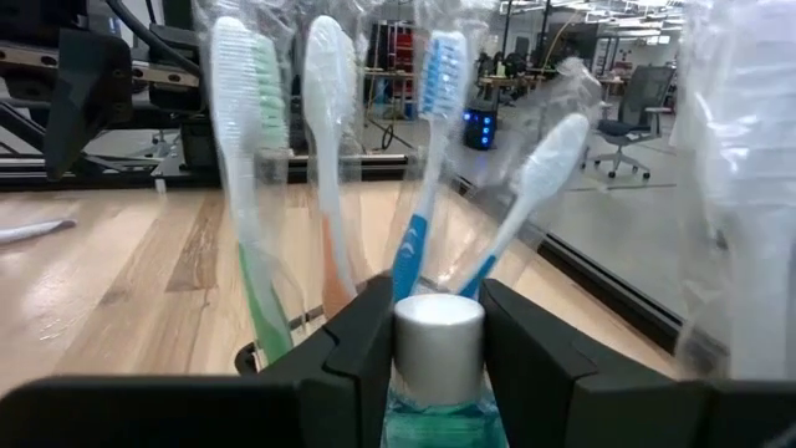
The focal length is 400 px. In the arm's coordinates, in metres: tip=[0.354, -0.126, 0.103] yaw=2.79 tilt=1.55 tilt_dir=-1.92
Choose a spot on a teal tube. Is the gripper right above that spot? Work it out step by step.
Teal tube: at (438, 381)
Going straight down, the gripper lands: below the image
Error right in the image ≈ -0.001 m
Error up in the image ≈ -0.026 m, after correcting for the viewing angle (in raw pixels, the point is above the landing spot)
Image right, in the arm's axes = (cos(yaw), sin(yaw)) = (cos(2.79), sin(2.79)) = (-0.939, 0.344)
Image up, in the arm's axes = (-sin(yaw), cos(yaw)) = (-0.344, -0.939)
Move = error right × image right + error up × image up = -0.001 × (-0.939, 0.344) + (-0.026) × (-0.344, -0.939) = (0.010, 0.024) m
New position = tip + move = (0.354, -0.126) + (0.010, 0.024) = (0.364, -0.102) m
Distance to move = √(0.010² + 0.024²) = 0.026 m
Lined up (within 0.02 m)? 0.026 ≥ 0.02, so no
